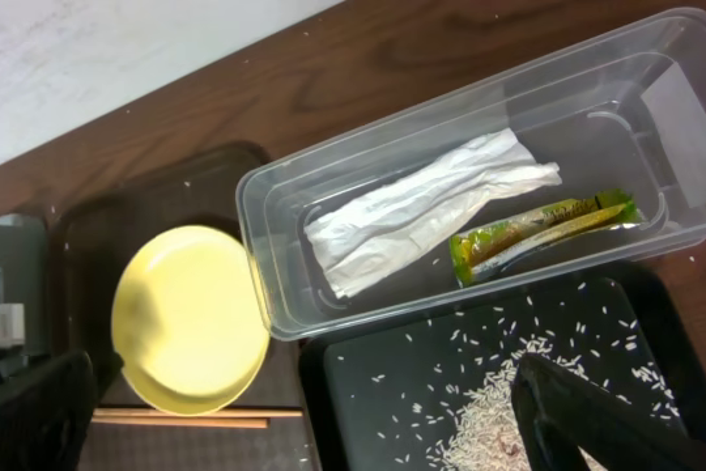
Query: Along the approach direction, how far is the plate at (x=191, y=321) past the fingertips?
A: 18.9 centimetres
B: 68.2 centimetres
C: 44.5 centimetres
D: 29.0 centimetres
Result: D
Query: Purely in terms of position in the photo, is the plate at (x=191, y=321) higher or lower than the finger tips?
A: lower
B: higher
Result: B
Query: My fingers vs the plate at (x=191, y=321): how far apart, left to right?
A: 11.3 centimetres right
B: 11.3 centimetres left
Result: B
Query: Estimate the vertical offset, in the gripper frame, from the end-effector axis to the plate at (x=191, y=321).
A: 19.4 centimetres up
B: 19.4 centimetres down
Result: B
